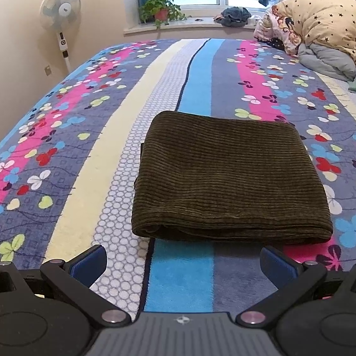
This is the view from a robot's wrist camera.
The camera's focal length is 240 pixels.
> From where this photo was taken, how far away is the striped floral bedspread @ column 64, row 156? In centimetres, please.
Roughly 56.6 centimetres from the viewpoint.
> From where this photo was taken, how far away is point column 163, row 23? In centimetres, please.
Roughly 186.7 centimetres from the viewpoint.
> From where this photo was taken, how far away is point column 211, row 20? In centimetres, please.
Roughly 193.0 centimetres from the viewpoint.
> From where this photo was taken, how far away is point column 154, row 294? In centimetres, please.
Roughly 30.9 centimetres from the viewpoint.
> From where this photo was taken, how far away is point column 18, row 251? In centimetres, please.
Roughly 36.6 centimetres from the viewpoint.
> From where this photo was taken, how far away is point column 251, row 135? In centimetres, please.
Roughly 44.8 centimetres from the viewpoint.
